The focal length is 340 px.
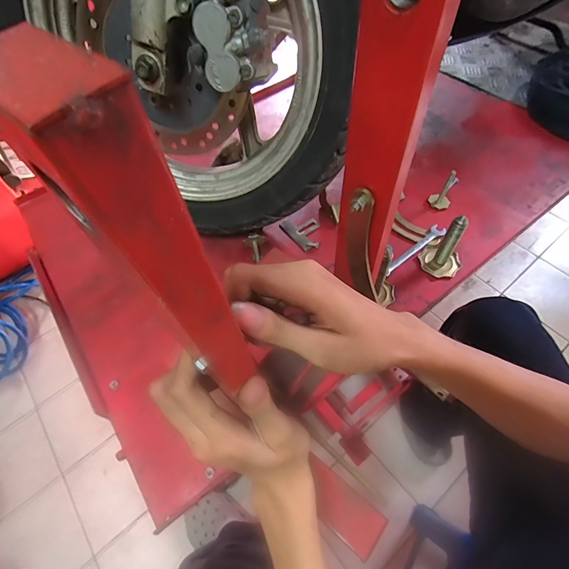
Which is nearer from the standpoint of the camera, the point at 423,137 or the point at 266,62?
the point at 266,62

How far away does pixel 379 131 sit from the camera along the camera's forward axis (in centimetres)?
19.5

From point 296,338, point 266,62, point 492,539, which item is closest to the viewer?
point 296,338

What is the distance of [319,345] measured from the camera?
0.197 meters

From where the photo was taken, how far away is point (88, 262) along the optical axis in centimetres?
53.0

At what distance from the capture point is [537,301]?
3.303ft

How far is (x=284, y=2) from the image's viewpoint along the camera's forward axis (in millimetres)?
357

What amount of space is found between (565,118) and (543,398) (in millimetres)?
612

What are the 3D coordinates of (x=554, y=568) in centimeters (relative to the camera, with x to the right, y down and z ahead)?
(27.7, 29.1, 34.4)

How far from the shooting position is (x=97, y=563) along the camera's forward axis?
72.0cm

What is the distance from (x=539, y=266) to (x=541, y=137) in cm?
58.1

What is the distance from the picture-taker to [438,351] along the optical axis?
0.237 m

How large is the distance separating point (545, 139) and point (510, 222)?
25.2 centimetres

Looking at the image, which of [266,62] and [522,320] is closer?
[266,62]

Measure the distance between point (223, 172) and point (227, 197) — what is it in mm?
41

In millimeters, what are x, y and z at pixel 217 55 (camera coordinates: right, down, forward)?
(-60, -204, 299)

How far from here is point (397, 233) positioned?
1.713ft

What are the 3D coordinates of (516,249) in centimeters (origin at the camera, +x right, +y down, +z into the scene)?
(74.6, -11.3, 107.9)

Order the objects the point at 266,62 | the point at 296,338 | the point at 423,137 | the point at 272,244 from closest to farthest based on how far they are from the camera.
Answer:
1. the point at 296,338
2. the point at 266,62
3. the point at 272,244
4. the point at 423,137

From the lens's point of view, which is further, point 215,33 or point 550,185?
point 550,185

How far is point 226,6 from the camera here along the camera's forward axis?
28.1cm

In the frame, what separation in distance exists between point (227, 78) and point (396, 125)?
19.5 cm

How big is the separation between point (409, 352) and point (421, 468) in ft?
2.275
